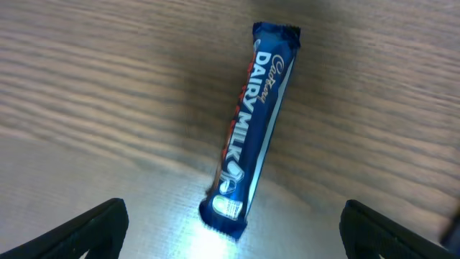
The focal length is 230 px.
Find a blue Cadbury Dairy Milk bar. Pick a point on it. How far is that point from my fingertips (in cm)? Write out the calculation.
Where the fingertips would meet: at (229, 212), depth ≈ 9.5 cm
Blue Cadbury Dairy Milk bar: at (226, 205), depth ≈ 15.1 cm
Ahead = object depth − fingertip depth = 15.1 − 9.5 = 5.6 cm
Right of the fingertips ≈ -0.3 cm
Down from the fingertips ≈ 1.5 cm
Total distance = √(ahead² + right² + down²) = √(5.6² + (-0.3)² + 1.5²) = 5.8 cm
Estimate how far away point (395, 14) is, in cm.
17.6
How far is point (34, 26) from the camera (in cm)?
18.9
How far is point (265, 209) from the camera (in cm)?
17.6
